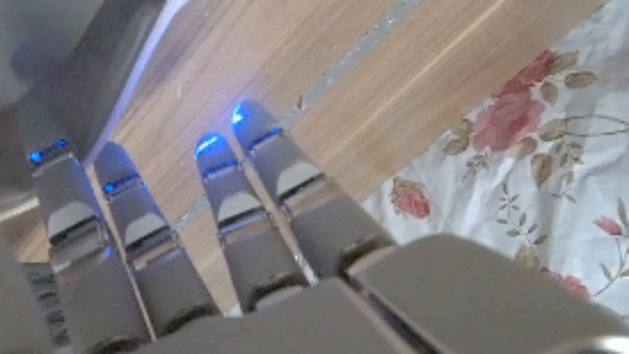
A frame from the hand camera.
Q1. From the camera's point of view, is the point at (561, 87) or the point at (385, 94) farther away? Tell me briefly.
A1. That would be the point at (561, 87).

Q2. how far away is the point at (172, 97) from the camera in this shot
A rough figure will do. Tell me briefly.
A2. About 24 centimetres.

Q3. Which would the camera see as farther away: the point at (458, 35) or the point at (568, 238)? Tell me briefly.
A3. The point at (568, 238), it's more distant.

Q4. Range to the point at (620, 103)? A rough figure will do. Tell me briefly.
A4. The depth is 49 centimetres.

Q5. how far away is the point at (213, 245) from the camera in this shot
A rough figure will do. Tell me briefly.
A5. Approximately 42 centimetres.

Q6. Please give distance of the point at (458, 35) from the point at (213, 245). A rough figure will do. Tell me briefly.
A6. About 23 centimetres, straight-line.

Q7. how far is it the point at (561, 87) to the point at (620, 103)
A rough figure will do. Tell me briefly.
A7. Just about 4 centimetres.

